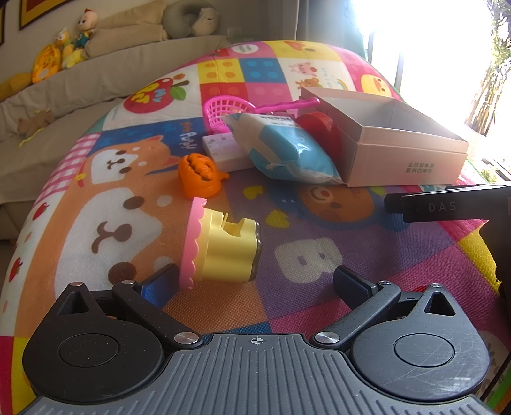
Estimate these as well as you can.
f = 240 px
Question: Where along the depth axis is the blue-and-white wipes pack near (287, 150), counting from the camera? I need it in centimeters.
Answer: 19.9

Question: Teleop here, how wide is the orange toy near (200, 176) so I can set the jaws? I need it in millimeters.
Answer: 49

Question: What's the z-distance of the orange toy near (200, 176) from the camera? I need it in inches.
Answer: 8.3

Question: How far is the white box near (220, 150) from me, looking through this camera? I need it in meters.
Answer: 0.258

